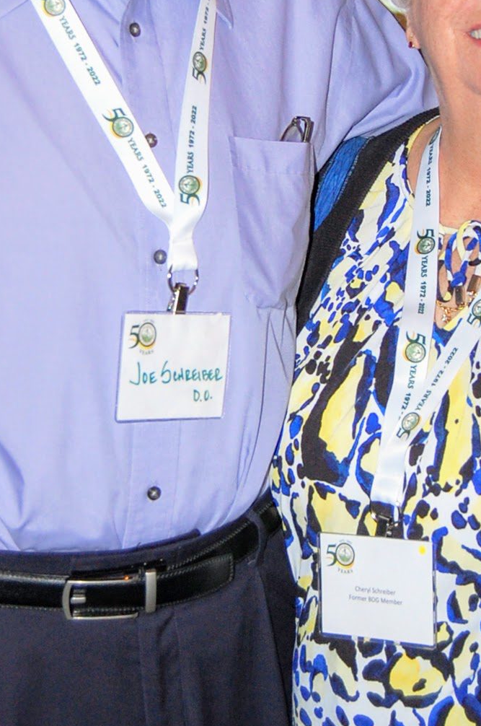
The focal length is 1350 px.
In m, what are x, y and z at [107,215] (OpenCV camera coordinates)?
(-0.14, -0.16, 1.44)

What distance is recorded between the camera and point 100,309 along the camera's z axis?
1440 mm

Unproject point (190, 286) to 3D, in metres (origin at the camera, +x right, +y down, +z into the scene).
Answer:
(-0.05, -0.08, 1.48)

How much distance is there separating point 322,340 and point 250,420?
162 mm

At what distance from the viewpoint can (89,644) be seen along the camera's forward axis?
1.46 meters

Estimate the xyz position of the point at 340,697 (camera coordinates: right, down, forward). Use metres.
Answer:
(0.11, 0.37, 1.53)

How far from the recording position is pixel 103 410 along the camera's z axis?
4.74 ft

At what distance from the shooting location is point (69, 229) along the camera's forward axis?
56.0 inches

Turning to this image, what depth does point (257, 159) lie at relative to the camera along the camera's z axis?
1.56m

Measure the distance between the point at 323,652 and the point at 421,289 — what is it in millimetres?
423

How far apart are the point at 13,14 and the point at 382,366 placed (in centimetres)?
57

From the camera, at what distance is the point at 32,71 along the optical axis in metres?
1.44

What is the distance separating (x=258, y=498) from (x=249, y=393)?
0.14 metres

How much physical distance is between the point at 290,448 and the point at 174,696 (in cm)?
30

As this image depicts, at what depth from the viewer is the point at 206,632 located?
1516mm

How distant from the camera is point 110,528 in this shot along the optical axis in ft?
4.80

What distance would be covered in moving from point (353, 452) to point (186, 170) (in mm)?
363

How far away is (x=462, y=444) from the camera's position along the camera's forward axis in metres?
1.45
